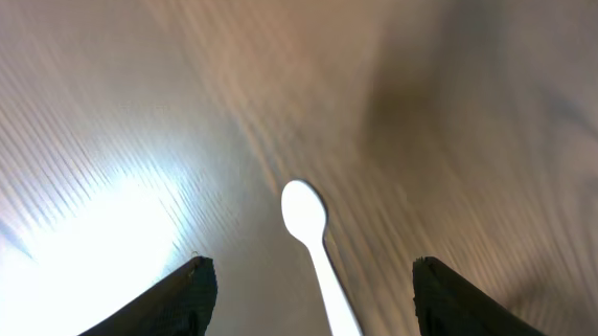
Q1. Are you pointing at the white spoon closely enough that the miss is under 4 centimeters? Answer in JSON.
A1. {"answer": false}

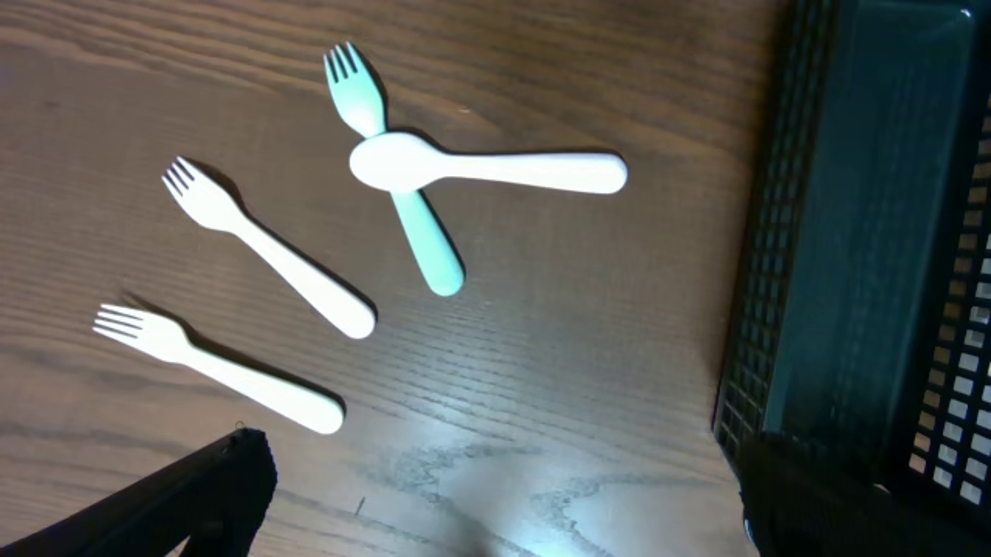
Q2. Are you pointing at the teal fork closely enough that the miss is under 4.7 centimeters? Answer in JSON.
A2. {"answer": false}

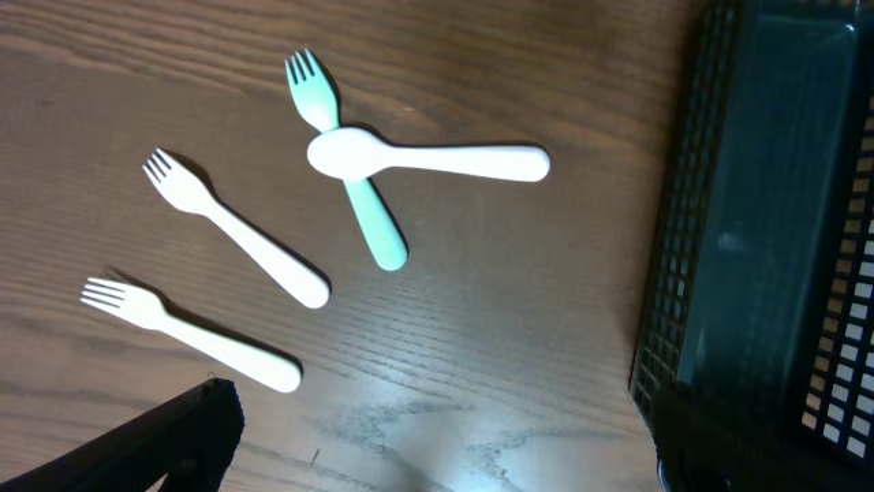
Q3. Are you pointing at the teal fork near 314,96 closely enough that the miss is under 5 centimeters? Answer in JSON.
A3. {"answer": false}

